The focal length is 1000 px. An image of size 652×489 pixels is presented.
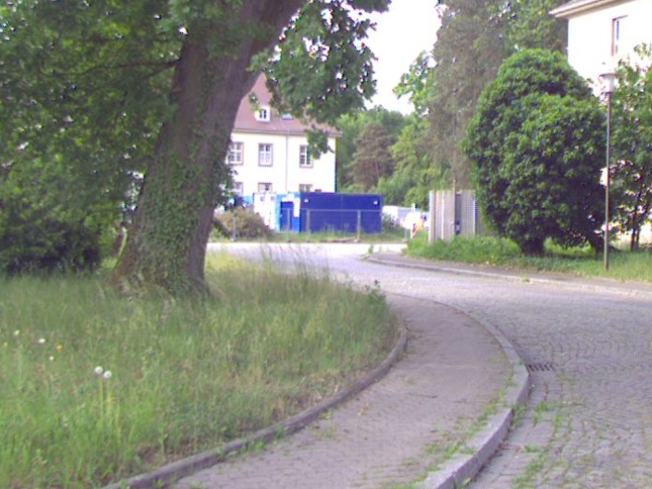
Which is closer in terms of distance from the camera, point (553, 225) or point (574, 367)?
point (574, 367)

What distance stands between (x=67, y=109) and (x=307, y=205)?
50304 mm

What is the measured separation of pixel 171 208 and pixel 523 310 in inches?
255

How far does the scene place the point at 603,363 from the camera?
1135cm

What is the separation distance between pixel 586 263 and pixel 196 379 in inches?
895

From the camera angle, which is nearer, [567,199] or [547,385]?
[547,385]

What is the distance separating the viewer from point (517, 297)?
1949cm

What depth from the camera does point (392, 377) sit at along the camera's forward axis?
9.25 metres

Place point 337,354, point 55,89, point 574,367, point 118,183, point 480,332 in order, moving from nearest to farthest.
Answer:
point 337,354 → point 574,367 → point 480,332 → point 118,183 → point 55,89

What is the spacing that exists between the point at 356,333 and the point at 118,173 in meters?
5.08

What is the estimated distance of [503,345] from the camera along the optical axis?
1197 cm

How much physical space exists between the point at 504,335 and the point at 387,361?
137 inches

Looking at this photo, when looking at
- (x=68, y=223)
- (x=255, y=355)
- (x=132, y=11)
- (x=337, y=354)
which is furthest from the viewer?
(x=68, y=223)

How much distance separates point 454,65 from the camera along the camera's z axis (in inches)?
3060

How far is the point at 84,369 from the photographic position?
7547mm

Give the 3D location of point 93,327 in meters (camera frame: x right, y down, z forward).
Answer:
(-2.30, 0.80, 9.97)

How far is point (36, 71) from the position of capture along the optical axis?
15196 millimetres

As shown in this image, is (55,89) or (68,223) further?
(68,223)

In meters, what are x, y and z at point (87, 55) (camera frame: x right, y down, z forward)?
(-3.75, -2.87, 15.79)

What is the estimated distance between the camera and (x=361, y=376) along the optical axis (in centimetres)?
892

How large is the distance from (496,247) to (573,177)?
12.3 ft

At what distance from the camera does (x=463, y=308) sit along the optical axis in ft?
54.1

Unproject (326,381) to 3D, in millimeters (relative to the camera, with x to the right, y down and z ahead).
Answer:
(4, 1092, 8327)
